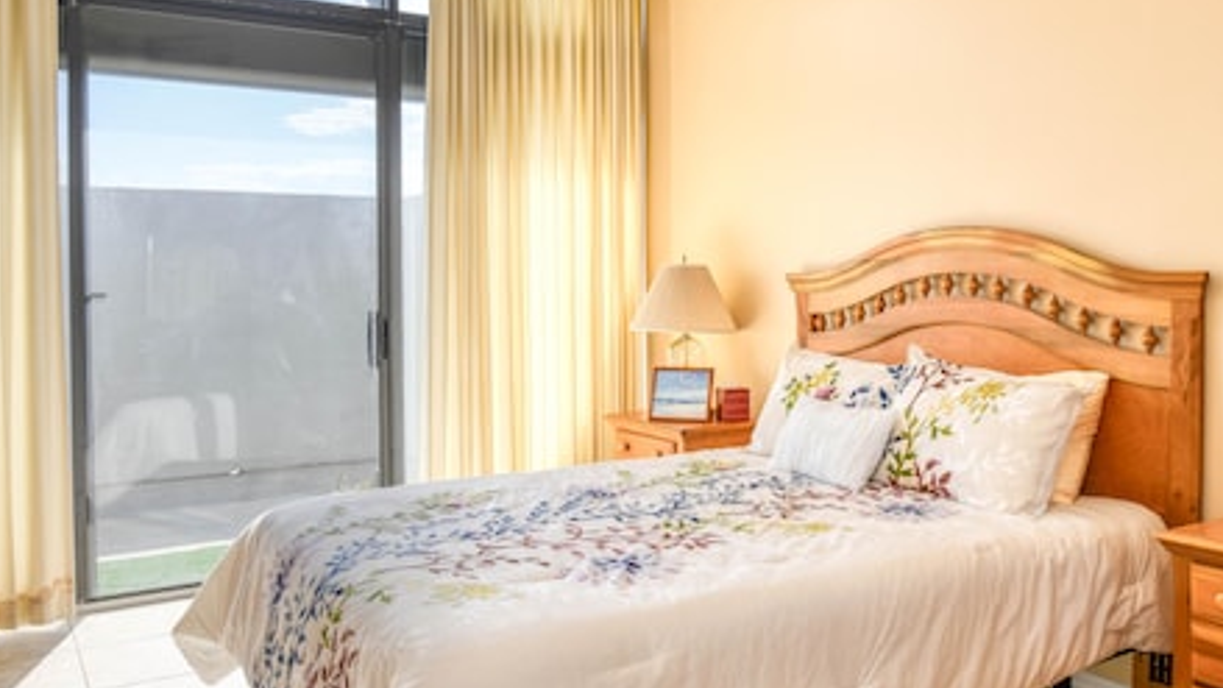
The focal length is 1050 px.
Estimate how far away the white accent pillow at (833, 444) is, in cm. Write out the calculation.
Opposite edges: (780, 425), (883, 457)
Real size: about 32.6 cm
Size in the image = sqrt((883 - 780)^2 + (457 - 425)^2) = 108 px
Depth = focal length * real size / size in the image = 1050 * 32.6 / 108 = 316.9 cm
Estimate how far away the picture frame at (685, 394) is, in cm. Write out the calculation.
Opposite edges: (649, 394), (713, 394)
Real size: about 27.0 cm
Size in the image = 713 - 649 = 64 px
Depth = focal length * real size / size in the image = 1050 * 27.0 / 64 = 443.0 cm
